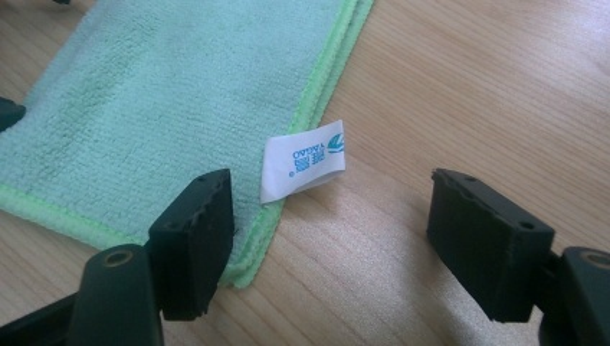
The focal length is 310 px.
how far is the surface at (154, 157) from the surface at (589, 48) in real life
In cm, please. 18.5 cm
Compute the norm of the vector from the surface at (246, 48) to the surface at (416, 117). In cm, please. 7.3 cm
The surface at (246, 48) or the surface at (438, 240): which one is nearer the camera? the surface at (438, 240)
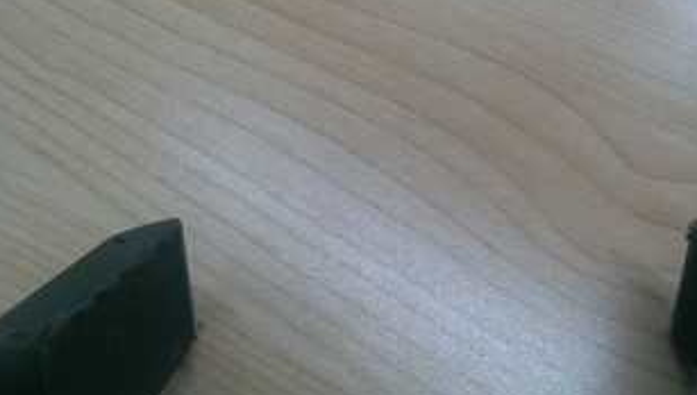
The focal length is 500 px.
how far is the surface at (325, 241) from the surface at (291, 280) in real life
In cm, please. 1.1 cm
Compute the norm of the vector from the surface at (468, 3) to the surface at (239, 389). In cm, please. 11.2 cm
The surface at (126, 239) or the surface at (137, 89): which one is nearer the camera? the surface at (126, 239)
